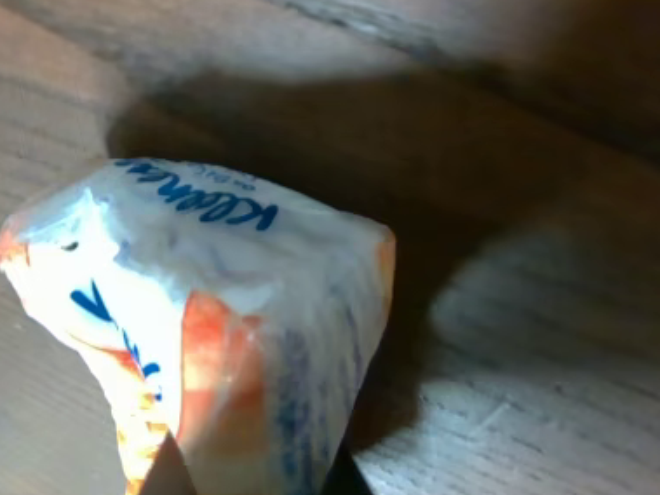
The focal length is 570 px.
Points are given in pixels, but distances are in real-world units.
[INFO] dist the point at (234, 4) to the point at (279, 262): 0.03 m
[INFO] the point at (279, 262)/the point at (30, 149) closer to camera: The point at (279, 262)
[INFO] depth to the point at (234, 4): 0.07 m
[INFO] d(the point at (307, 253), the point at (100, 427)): 0.10 m
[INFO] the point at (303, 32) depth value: 0.07 m
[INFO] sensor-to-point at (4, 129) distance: 0.09 m
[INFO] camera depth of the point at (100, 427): 0.14 m
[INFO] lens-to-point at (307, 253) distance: 0.07 m
